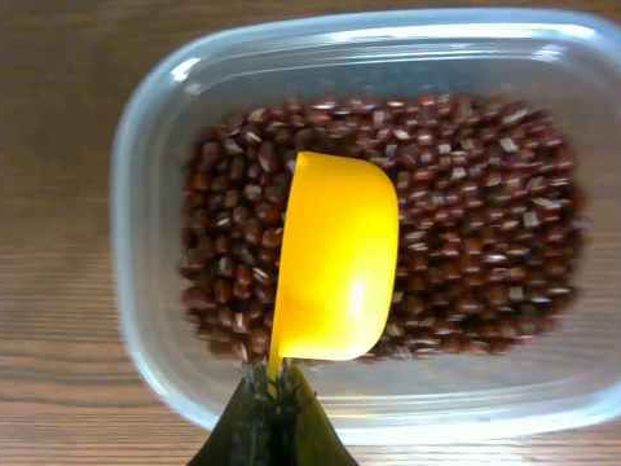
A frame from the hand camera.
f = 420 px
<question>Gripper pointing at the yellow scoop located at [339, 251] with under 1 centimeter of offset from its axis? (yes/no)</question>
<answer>No</answer>
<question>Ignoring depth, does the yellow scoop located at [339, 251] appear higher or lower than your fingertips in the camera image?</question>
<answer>In the camera image, the yellow scoop located at [339, 251] appears higher than the fingertips.</answer>
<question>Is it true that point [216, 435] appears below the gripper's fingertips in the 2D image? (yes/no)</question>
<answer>Yes.</answer>
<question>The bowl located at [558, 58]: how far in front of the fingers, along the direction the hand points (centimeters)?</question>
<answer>The bowl located at [558, 58] is 6.8 centimeters ahead.</answer>
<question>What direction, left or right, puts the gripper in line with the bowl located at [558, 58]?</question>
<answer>Easy: right.</answer>
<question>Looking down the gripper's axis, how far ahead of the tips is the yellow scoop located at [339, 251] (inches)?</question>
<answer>Approx. 0.8 inches.</answer>
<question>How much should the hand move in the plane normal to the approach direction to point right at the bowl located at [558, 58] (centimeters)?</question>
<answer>You'd move 8.5 centimeters right and 6.6 centimeters up.</answer>
